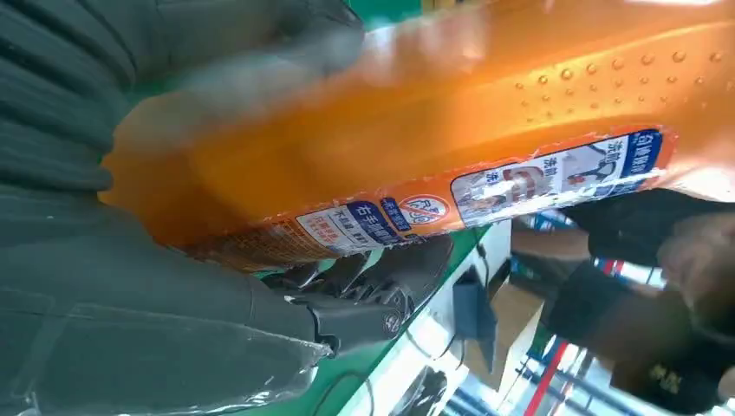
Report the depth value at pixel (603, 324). approx. 140.6 centimetres
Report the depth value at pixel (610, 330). approx. 139.8 centimetres
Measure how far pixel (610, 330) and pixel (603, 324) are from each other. approx. 3.1 centimetres
